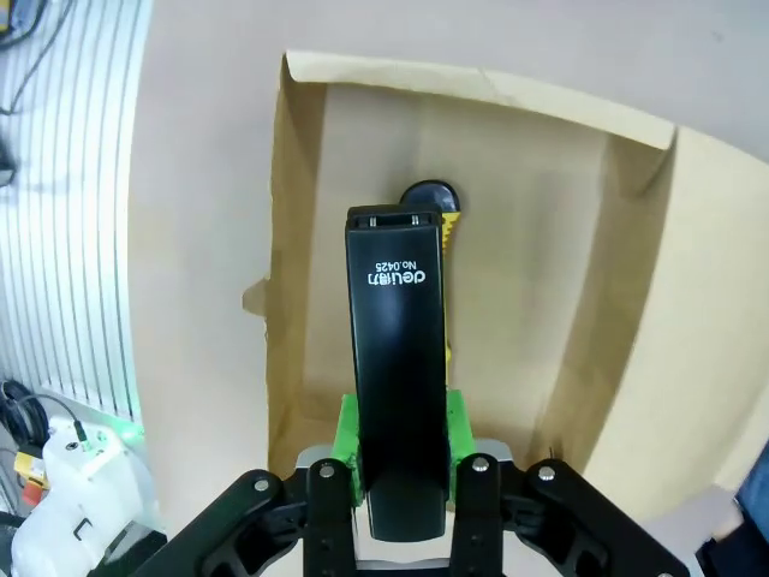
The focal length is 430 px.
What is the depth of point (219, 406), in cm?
33.0
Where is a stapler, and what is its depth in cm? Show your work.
Pixel: (397, 362)
Opposite edges: (355, 374), (445, 371)
Span in the image = sqrt((445 - 355)^2 + (374 - 371)^2) = 90 px
Physical span: about 2.5 cm
Depth = focal length * physical span / span in the image = 430 * 2.5 / 90 = 11.9 cm
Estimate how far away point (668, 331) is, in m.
0.184
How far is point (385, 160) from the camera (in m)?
0.259
